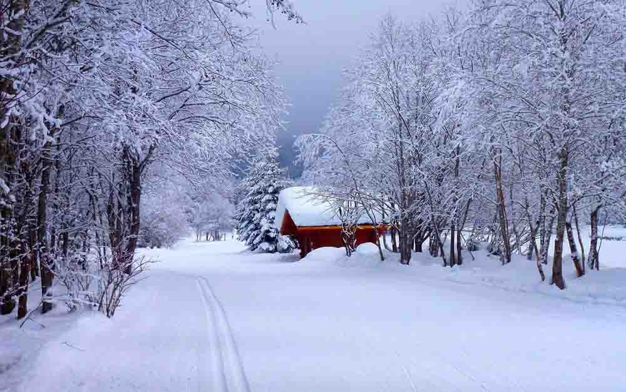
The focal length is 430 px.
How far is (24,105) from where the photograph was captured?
4531 millimetres

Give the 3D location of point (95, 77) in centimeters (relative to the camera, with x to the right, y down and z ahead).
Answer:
(-289, -157, 570)

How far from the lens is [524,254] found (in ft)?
57.0

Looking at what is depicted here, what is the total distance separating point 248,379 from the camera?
454 centimetres

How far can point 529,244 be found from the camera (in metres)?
16.7

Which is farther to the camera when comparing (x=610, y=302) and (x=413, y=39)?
(x=413, y=39)

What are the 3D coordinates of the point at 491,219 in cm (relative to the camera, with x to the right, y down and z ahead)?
(716, 95, 1719)

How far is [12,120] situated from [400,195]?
1406cm

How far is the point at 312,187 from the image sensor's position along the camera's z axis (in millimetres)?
20797

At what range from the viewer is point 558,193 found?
9836mm

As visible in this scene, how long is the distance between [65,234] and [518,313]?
11310mm

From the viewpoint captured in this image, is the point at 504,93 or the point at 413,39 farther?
the point at 413,39

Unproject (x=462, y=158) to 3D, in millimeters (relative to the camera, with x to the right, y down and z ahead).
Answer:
(5488, -1381, 15766)

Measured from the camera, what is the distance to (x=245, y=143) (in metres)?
13.2

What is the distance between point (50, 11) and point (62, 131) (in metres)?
3.51

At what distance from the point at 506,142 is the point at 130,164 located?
10315mm

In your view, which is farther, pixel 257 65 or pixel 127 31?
pixel 257 65

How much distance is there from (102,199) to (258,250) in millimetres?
25999

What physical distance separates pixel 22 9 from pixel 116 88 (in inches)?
156

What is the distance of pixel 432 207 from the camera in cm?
1573

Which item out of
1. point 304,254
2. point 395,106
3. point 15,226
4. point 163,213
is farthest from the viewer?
point 163,213

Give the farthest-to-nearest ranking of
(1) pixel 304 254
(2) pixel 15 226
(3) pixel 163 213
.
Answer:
(3) pixel 163 213 → (1) pixel 304 254 → (2) pixel 15 226

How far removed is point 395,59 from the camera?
17156 mm
